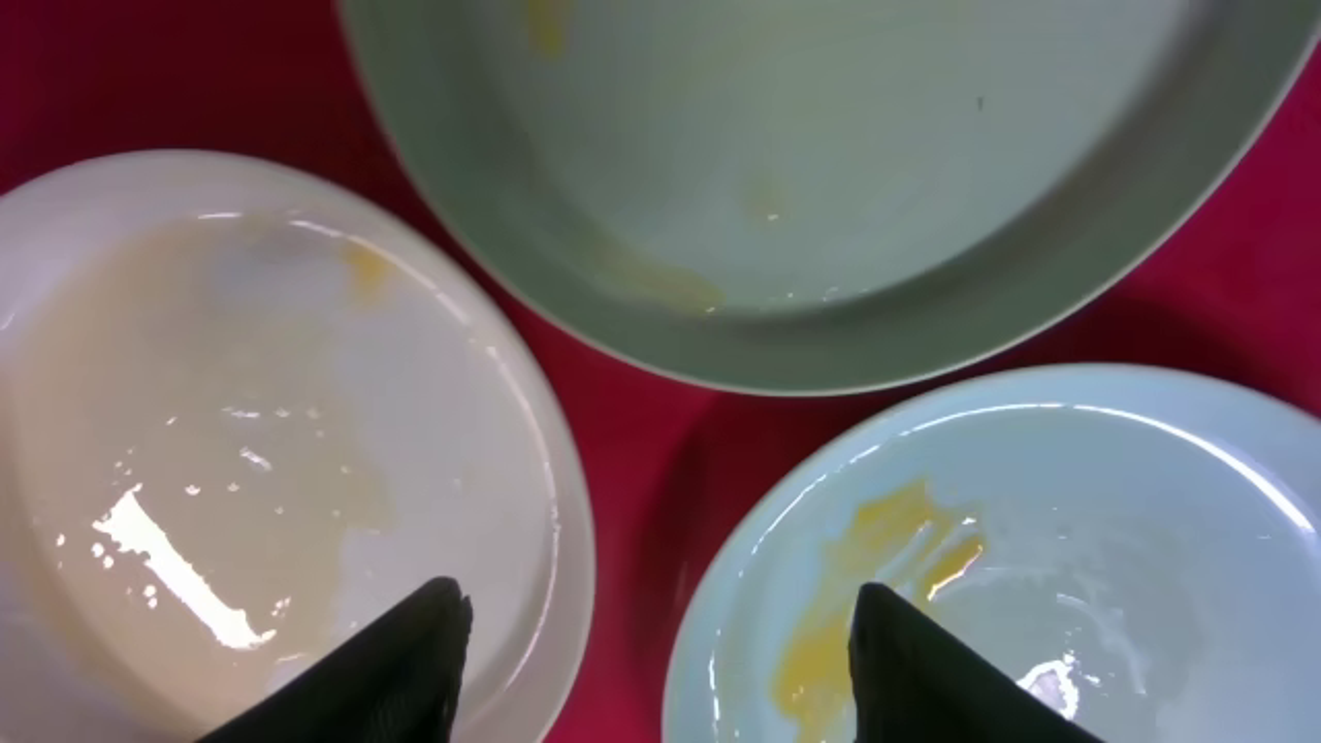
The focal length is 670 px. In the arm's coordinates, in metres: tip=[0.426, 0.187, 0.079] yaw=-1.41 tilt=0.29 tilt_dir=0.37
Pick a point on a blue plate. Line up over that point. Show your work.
Blue plate: at (1088, 494)
Spot straight below the gripper: (675, 456)
Gap right in the picture ≈ 0.104 m
Gap up in the picture ≈ -0.007 m
Picture right, in the arm's axes = (cos(yaw), sin(yaw)) = (cos(-1.41), sin(-1.41)) = (0.160, -0.987)
Picture up, in the arm's axes = (-sin(yaw), cos(yaw)) = (0.987, 0.160)
Move = gap right · picture right + gap up · picture up = 0.104 · (0.160, -0.987) + (-0.007) · (0.987, 0.160) = (0.010, -0.104) m
Target = tip + move = (0.426, 0.187) + (0.010, -0.104) = (0.436, 0.083) m
Length of the move = √(0.010² + (-0.104)²) = 0.104 m
Lined up before moving (within 0.02 m)? 0.104 ≥ 0.02, so no
